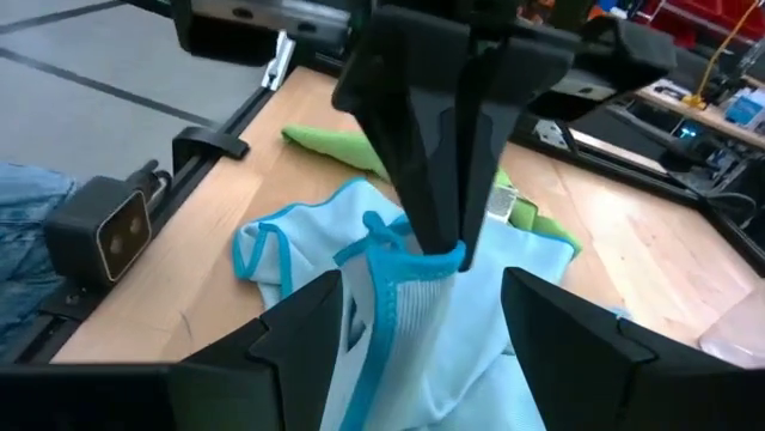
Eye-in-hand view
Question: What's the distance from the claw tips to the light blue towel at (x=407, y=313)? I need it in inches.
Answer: roughly 0.4 inches

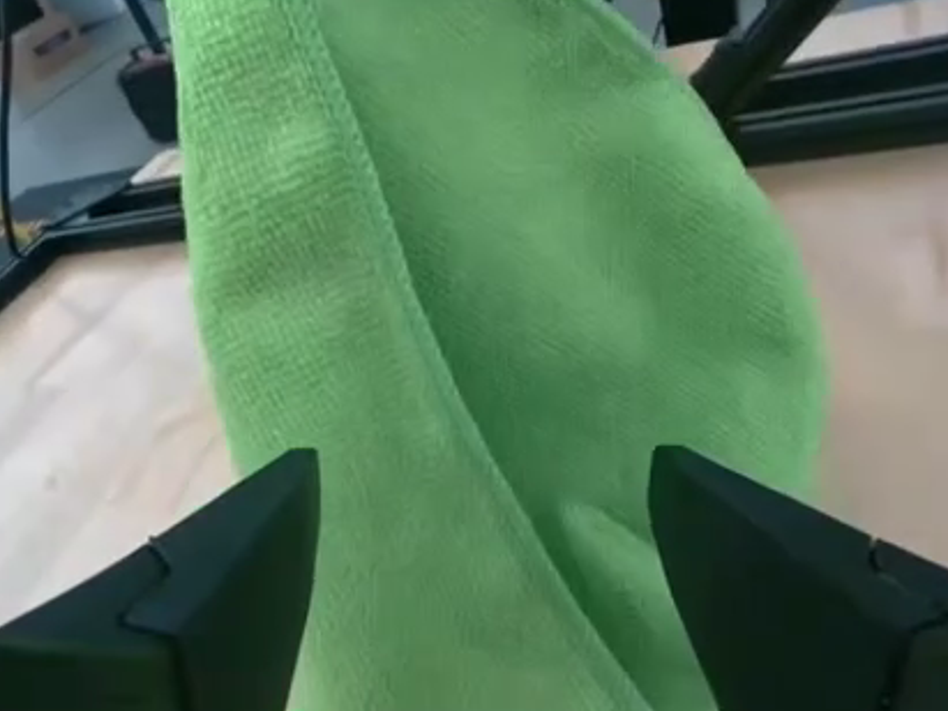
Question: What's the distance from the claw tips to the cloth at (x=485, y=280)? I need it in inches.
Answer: roughly 2.6 inches

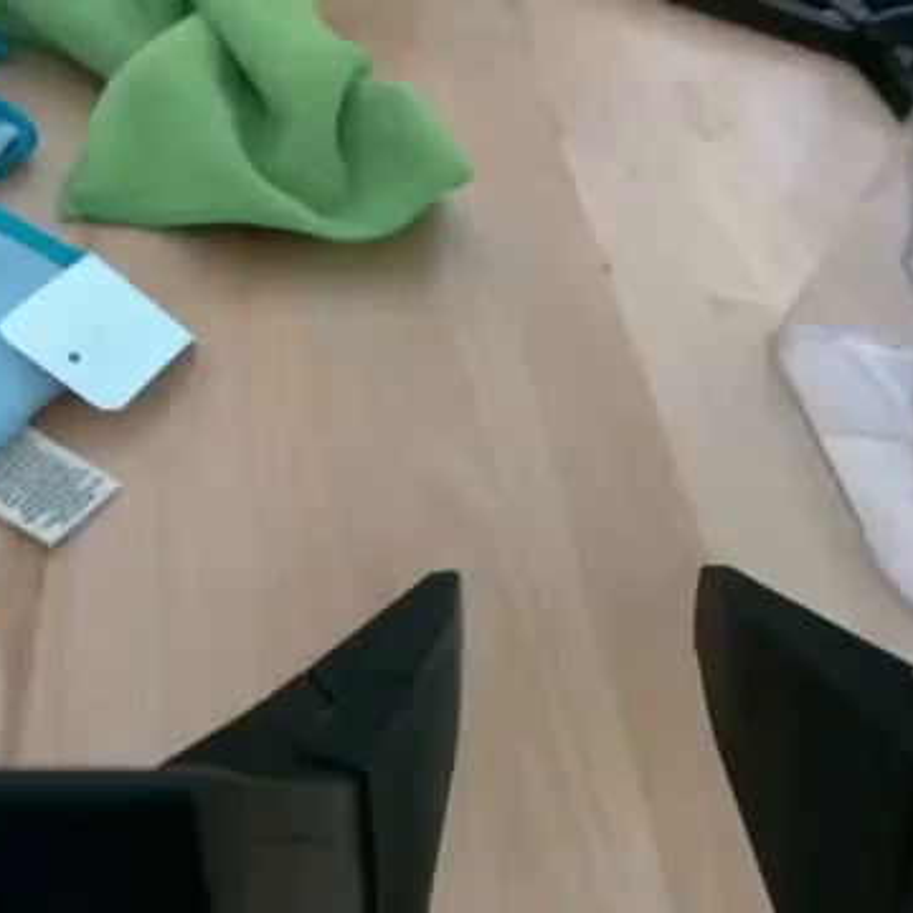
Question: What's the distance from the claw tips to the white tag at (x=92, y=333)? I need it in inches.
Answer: roughly 6.6 inches

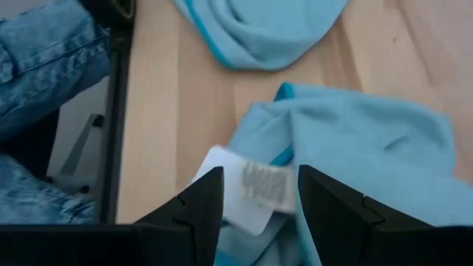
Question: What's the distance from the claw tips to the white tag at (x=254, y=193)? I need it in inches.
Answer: roughly 1.0 inches

